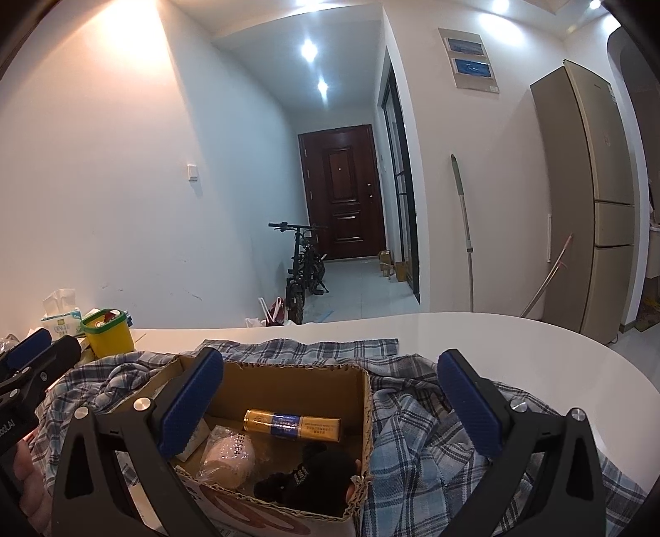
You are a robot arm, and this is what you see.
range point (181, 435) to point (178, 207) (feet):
4.3
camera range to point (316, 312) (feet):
7.7
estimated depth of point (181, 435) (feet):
0.2
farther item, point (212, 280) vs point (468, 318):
point (212, 280)
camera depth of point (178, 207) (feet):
3.6
